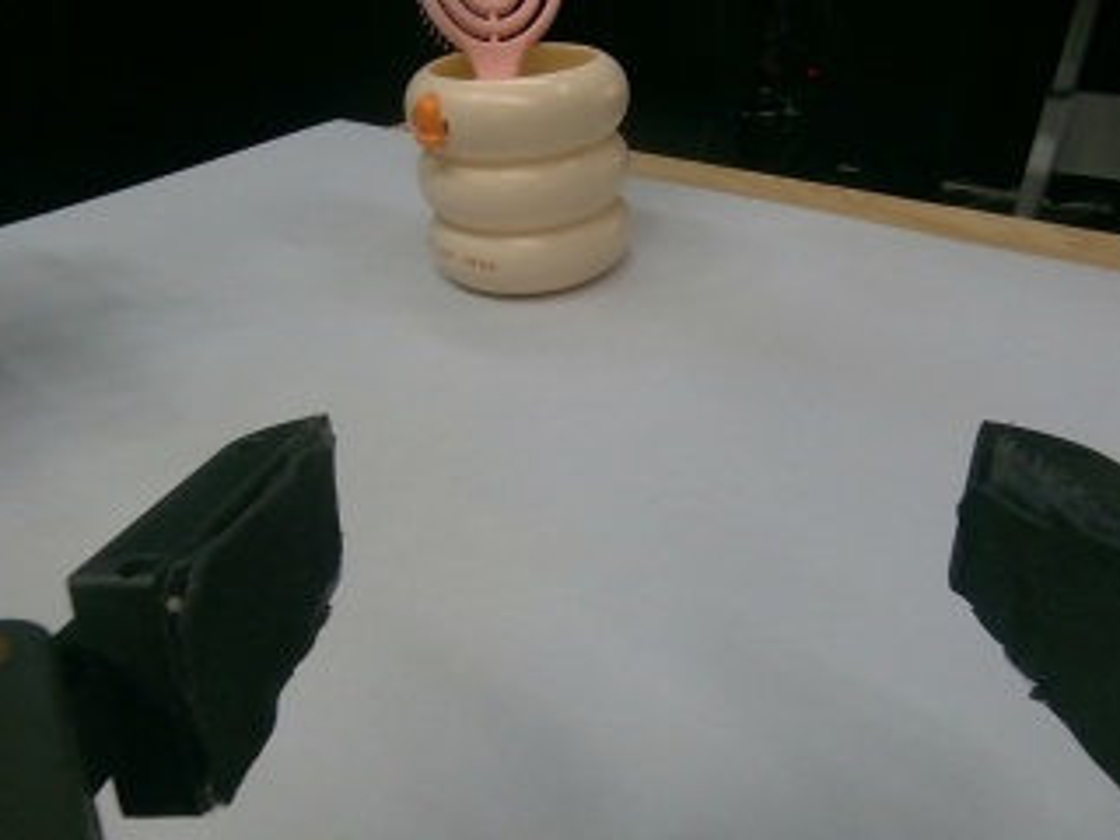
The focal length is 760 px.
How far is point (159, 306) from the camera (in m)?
0.390
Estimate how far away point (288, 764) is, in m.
0.182
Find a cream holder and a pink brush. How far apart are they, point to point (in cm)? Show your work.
Cream holder: pixel (523, 169), depth ~ 33.0 cm
Pink brush: pixel (484, 36), depth ~ 33.9 cm
Difference across the image ~ 6.5 cm
Depth difference = 33.9 - 33.0 = 0.9 cm
Distance = sqrt(difference across the image**2 + depth difference**2) = sqrt(6.5**2 + 0.9**2) = 6.6 cm
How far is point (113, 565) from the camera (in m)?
0.061
